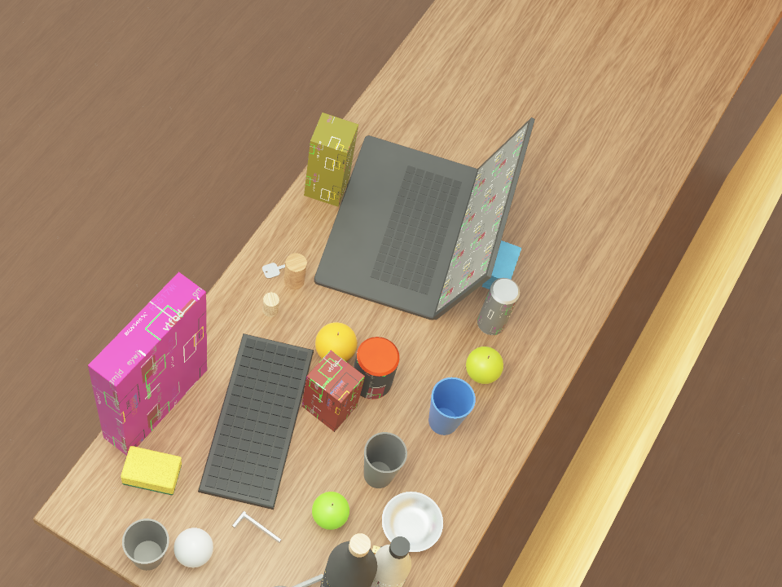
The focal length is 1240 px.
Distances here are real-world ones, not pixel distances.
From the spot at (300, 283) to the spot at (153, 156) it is 1.15 m.
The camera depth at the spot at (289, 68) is 3.46 m.
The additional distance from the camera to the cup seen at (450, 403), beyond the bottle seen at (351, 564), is 0.38 m.
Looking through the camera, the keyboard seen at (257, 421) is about 2.15 m away.
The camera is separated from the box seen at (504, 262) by 2.31 m.
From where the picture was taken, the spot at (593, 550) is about 1.65 m away.
